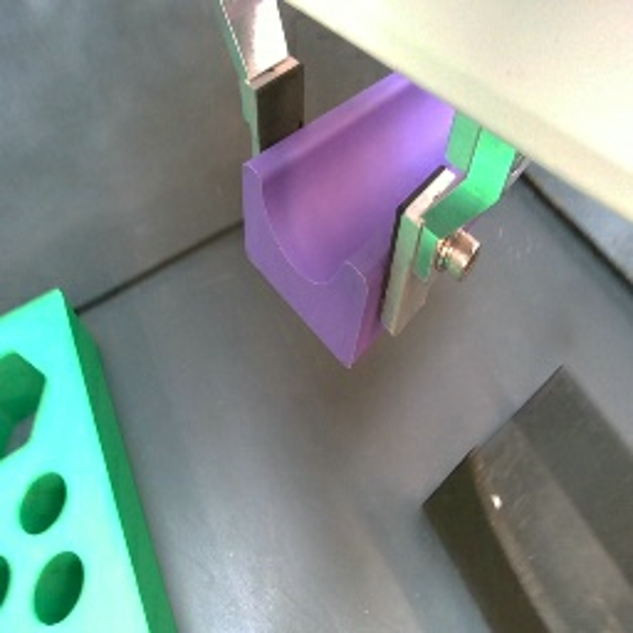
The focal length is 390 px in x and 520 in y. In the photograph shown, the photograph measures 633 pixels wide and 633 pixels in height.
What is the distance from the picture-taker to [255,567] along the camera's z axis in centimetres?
22.0

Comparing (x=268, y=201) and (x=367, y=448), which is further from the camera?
(x=367, y=448)

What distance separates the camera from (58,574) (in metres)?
0.181

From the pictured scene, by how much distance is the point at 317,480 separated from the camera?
0.791 feet

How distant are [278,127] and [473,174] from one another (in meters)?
0.086

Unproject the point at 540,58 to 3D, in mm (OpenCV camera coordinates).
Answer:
(35, -30, 58)

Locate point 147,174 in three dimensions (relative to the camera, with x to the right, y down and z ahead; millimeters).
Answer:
(-119, -80, 283)

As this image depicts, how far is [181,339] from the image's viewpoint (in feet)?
0.913

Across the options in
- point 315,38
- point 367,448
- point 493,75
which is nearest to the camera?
point 493,75

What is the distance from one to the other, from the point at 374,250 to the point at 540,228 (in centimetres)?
27.3

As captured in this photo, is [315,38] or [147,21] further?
[315,38]

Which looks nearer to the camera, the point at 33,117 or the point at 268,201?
the point at 268,201

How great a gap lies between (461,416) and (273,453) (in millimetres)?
128

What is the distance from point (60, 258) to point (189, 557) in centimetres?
17.8

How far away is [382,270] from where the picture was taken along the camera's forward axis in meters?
0.131

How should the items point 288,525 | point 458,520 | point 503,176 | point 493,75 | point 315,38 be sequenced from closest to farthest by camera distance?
point 493,75 → point 503,176 → point 458,520 → point 288,525 → point 315,38

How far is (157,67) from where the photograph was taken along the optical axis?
0.275 m

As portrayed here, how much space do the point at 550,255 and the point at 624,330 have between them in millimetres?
67

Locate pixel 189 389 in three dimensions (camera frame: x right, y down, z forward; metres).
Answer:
(-0.082, 0.036, 0.263)

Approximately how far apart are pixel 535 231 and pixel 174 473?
32.3 centimetres

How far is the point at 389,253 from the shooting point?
0.131 metres

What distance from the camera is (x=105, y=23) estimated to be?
25.8cm

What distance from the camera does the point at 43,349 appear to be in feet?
0.710
